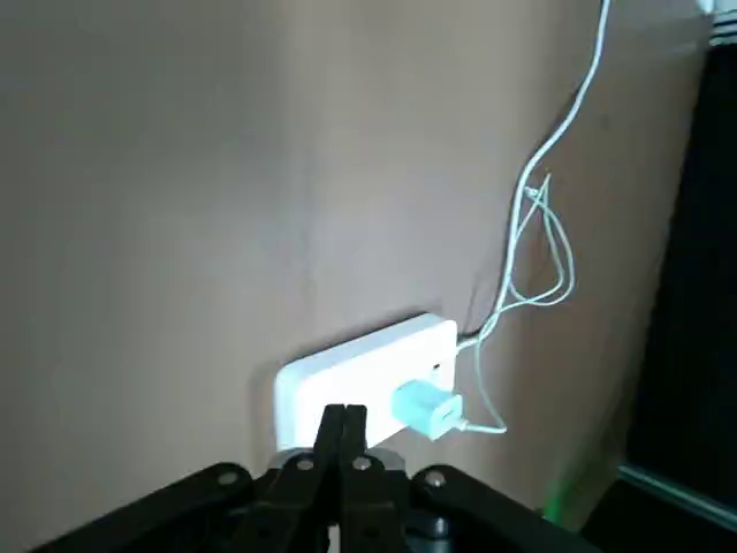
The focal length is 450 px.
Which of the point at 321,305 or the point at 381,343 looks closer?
the point at 321,305

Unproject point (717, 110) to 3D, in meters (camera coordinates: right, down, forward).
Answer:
(0.776, -0.386, 0.990)

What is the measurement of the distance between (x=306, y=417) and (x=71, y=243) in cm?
18.0

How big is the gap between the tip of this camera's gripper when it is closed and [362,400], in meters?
0.197

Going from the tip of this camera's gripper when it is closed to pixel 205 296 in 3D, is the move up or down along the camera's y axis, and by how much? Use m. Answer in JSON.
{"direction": "up", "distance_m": 0.042}

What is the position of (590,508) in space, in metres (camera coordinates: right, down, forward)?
(0.533, 0.548, 1.074)

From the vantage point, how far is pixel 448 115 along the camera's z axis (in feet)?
1.311

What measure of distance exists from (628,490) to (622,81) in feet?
3.372

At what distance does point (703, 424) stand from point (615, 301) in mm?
483

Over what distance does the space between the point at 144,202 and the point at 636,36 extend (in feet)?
2.545

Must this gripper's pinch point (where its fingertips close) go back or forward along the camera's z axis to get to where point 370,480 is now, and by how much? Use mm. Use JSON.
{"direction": "back", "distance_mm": 55}

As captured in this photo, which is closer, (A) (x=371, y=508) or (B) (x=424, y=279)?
(A) (x=371, y=508)

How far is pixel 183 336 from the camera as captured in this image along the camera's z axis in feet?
0.868

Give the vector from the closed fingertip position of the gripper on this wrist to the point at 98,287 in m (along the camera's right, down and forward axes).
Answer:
(-0.131, -0.048, 0.071)

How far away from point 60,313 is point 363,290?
0.685 ft

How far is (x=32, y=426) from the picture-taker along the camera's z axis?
0.218 meters

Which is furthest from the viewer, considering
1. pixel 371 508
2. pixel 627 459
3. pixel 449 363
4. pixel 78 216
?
pixel 627 459

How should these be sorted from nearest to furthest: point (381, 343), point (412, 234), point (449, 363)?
point (381, 343) → point (412, 234) → point (449, 363)

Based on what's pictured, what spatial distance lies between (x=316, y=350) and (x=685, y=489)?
121.9 centimetres

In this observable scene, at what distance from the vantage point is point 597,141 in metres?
0.656

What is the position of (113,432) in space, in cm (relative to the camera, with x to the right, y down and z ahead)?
(-14.3, 8.3, 24.6)

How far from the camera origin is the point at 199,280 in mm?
265

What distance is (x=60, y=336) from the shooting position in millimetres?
219

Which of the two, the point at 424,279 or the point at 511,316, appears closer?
the point at 424,279

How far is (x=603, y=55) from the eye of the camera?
24.10 inches

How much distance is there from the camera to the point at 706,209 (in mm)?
1019

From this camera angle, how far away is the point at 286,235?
0.992 ft
